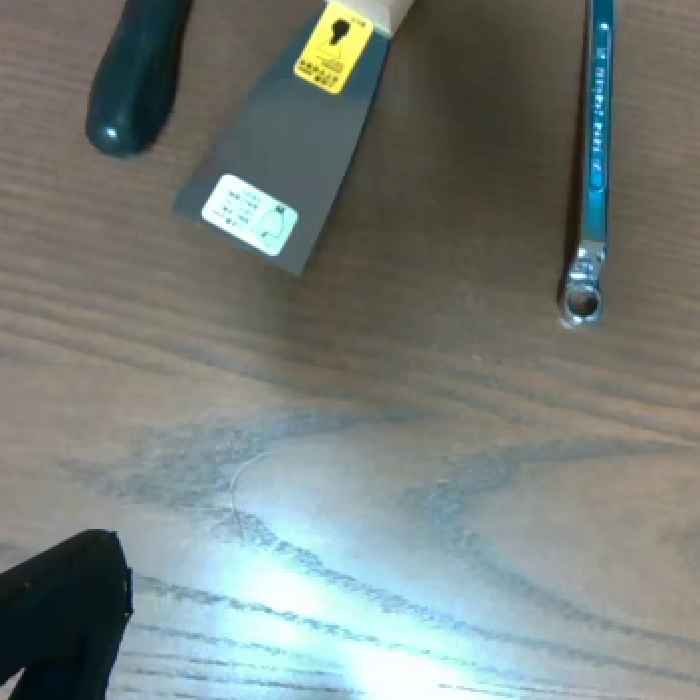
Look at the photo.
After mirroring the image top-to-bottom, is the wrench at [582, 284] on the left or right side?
Right.
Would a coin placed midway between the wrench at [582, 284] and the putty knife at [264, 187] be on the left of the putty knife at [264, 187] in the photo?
No.
